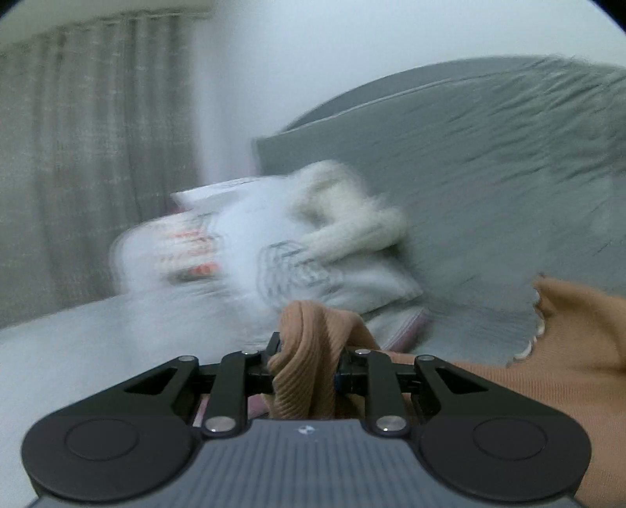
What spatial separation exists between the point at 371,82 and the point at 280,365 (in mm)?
910

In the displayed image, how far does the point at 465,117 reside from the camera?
0.507 m

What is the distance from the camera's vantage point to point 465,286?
54.8cm

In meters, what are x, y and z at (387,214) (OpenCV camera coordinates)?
(0.183, -0.125, 0.634)

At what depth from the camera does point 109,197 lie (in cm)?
179.9

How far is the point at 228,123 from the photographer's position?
190.7 centimetres

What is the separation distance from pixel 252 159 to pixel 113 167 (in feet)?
3.699

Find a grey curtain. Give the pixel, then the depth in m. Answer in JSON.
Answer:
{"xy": [86, 176], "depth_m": 1.645}

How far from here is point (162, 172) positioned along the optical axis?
201.2 cm

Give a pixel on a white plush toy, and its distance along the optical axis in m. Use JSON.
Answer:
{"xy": [348, 219], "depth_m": 0.585}

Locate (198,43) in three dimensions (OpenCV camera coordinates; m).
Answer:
(-0.948, -1.992, 1.859)

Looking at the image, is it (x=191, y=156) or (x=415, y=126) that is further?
(x=191, y=156)

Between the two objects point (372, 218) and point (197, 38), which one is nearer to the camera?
point (372, 218)

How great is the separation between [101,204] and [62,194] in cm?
36.0

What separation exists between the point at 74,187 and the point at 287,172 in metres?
1.733

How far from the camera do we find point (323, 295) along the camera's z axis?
1.695ft

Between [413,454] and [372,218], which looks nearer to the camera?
[413,454]

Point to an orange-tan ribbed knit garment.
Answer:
(555,375)

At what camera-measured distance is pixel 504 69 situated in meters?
0.406

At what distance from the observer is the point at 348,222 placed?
578 mm
